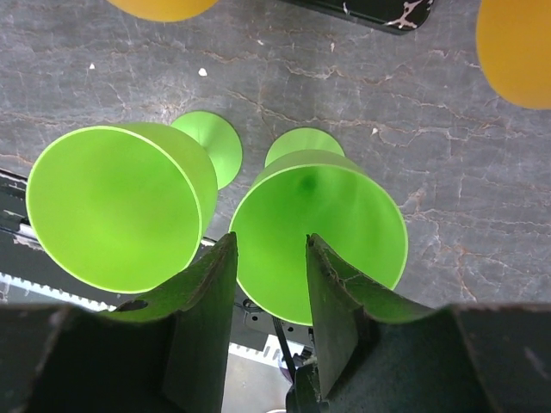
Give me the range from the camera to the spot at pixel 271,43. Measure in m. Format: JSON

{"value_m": 0.276}

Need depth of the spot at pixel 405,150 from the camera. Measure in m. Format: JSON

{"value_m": 0.299}

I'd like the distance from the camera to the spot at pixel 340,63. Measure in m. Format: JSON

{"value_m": 0.278}

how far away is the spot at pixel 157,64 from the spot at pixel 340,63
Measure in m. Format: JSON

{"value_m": 0.155}

